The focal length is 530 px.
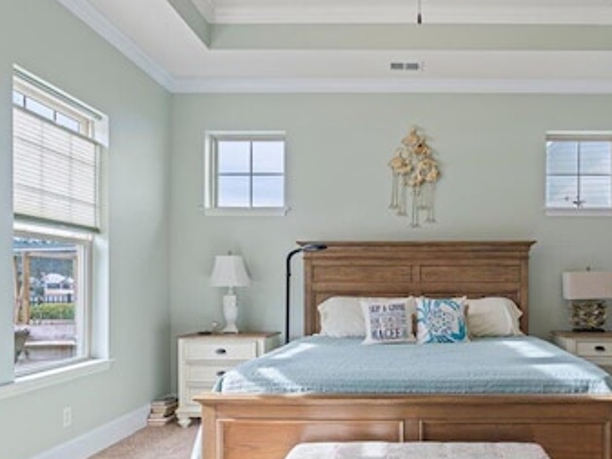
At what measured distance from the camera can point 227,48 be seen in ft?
15.0

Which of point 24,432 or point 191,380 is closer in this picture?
point 24,432

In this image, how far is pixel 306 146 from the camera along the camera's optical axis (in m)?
5.07

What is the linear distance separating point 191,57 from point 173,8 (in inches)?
32.7

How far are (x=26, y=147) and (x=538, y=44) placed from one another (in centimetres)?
363

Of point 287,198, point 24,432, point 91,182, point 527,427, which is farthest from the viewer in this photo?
point 287,198

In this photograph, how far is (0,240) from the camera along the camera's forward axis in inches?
129

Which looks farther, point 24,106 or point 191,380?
point 191,380

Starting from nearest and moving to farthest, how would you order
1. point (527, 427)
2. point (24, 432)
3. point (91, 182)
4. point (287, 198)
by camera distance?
point (527, 427)
point (24, 432)
point (91, 182)
point (287, 198)

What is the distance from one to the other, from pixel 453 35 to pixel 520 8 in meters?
0.56

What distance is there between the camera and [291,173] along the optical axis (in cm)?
508

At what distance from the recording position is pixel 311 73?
4940 mm

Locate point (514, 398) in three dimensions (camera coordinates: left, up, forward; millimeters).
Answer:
(-988, -800, 2322)

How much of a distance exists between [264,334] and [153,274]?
1096mm

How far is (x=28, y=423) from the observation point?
3.32m

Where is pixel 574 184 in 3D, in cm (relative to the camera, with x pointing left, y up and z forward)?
(-253, 44, 469)

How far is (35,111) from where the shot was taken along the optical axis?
12.4 feet

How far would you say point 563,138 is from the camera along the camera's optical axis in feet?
15.5

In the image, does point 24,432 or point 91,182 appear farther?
point 91,182

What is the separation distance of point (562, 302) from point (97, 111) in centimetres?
402

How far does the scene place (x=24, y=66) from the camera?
3.49 metres

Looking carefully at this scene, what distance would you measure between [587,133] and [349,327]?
2.86 meters

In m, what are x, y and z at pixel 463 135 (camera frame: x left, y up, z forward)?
(-1.46, 0.86, 4.79)
